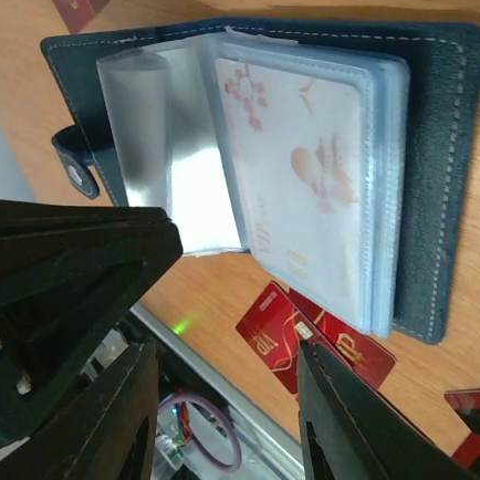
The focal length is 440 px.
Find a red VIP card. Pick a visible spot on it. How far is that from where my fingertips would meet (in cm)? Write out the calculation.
Where the fingertips would meet: at (227, 365), depth ≈ 9.5 cm
Red VIP card: at (372, 361), depth ≈ 18.1 cm
Forward = object depth − fingertip depth = 18.1 − 9.5 = 8.6 cm
Right of the fingertips ≈ 6.1 cm
Down from the fingertips ≈ 2.9 cm
Total distance = √(forward² + right² + down²) = √(8.6² + 6.1² + 2.9²) = 10.9 cm
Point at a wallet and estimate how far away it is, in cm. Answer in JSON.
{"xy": [442, 53], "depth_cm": 9.3}
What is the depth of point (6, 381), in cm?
12.2
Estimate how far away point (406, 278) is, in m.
0.137
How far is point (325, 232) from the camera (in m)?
0.137
